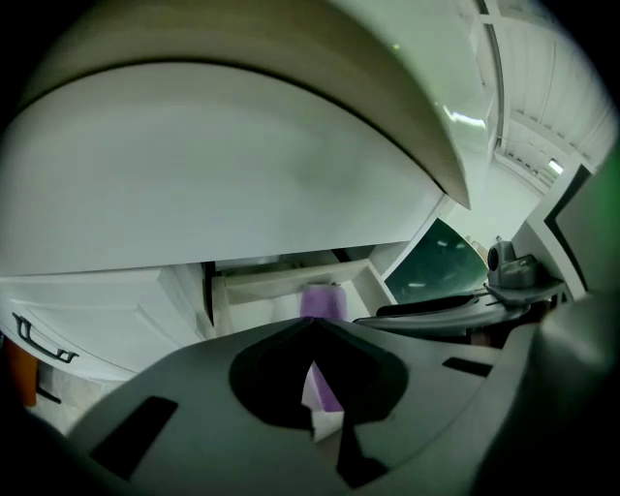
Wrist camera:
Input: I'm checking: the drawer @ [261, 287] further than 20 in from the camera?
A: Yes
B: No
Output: B
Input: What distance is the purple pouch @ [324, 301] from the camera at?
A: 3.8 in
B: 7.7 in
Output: B
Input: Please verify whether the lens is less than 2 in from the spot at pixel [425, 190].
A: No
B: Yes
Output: A
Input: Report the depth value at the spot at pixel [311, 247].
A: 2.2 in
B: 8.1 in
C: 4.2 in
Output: C
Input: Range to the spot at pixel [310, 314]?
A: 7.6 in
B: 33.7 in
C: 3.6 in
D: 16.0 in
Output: A
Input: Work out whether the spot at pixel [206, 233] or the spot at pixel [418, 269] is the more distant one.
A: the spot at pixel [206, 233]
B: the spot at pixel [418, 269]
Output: B
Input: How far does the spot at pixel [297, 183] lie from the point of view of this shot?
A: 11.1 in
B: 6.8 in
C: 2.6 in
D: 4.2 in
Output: C
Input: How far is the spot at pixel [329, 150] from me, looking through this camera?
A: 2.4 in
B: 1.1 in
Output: A
